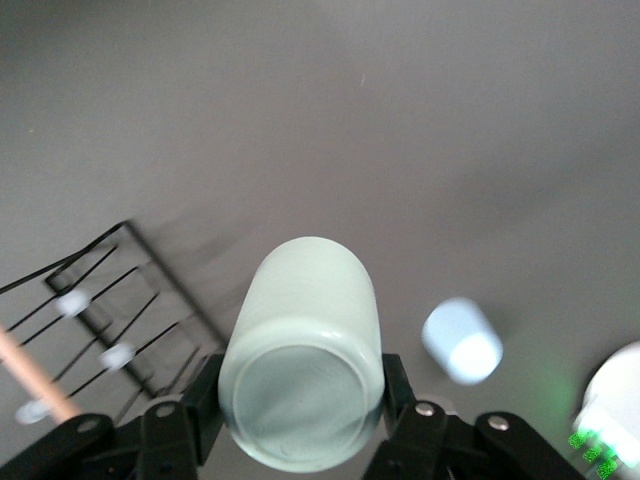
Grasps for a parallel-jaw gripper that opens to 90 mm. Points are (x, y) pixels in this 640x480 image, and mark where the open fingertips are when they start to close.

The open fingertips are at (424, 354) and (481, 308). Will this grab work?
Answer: No

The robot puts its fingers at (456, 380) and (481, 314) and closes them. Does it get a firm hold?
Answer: Yes

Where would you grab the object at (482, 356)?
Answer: [[435, 367], [493, 323]]

